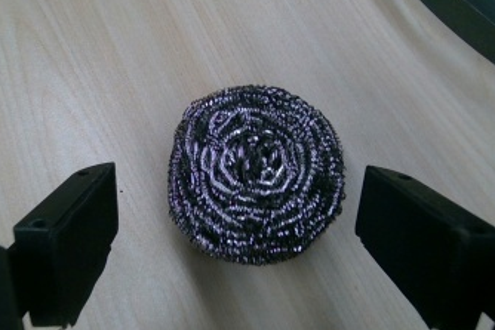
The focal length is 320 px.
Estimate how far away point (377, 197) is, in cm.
8.7
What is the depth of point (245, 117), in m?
0.10
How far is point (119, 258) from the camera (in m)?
0.13
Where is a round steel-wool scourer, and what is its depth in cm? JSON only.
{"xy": [257, 162], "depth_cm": 9.5}
